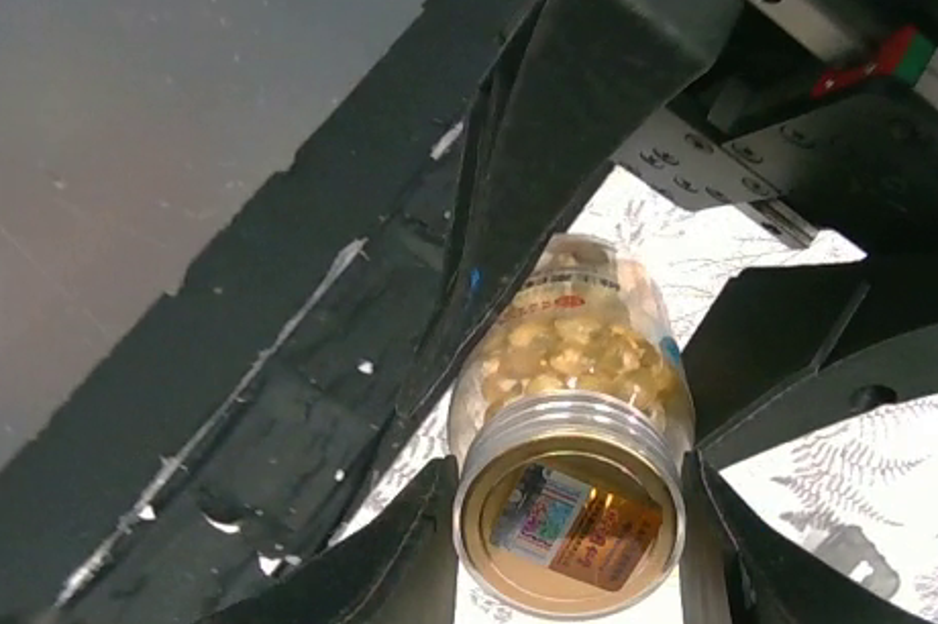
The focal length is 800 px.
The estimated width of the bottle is 0.048m.
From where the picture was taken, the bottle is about 0.138m away.
